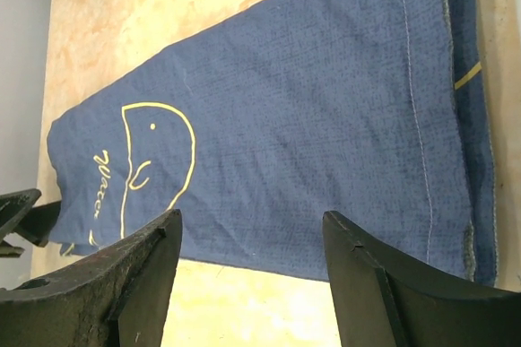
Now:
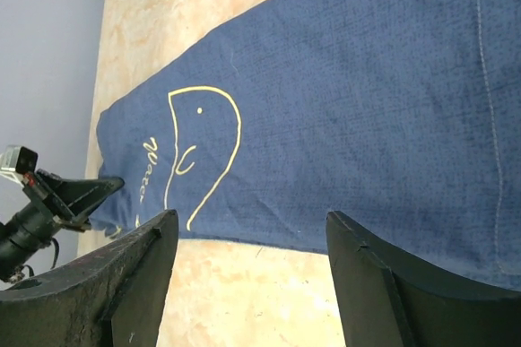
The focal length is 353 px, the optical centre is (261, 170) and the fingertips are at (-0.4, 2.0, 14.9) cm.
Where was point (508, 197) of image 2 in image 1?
[437, 225]
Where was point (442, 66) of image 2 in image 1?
[378, 103]
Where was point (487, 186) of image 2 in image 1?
[420, 212]
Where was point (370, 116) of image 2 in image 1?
[317, 143]
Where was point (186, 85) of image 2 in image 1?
[139, 100]
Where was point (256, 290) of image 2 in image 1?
[217, 313]
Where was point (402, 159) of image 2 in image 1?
[347, 185]
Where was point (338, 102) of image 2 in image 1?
[287, 128]
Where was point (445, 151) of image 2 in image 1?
[383, 180]
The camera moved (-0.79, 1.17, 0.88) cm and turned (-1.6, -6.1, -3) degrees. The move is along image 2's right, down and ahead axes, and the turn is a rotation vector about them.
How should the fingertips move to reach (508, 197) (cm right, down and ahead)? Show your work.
In image 1: (437, 225)
Lens distortion: too large to triangulate
Estimated depth ≈ 16.0 cm
Right of the camera ≈ 11.4 cm
Down from the camera ≈ 1.2 cm
Offset = (right, down, depth) - fingertips = (11.4, 1.2, 16.0) - (-0.4, 2.0, 14.9) = (11.8, -0.8, 1.1) cm
Between the fingers? no
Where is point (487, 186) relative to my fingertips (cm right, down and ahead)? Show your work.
In image 1: (420, 212)
Lens distortion: too large to triangulate
Estimated depth ≈ 16.7 cm
Right of the camera = (x - centre x) × depth / focal length = (487 - 261) × 16.7 / 353 = 10.7 cm
Down from the camera = (y - centre y) × depth / focal length = (186 - 170) × 16.7 / 353 = 0.8 cm
Offset = (right, down, depth) - fingertips = (10.7, 0.8, 16.7) - (-0.4, 2.0, 14.9) = (11.1, -1.2, 1.8) cm
Between the fingers? no
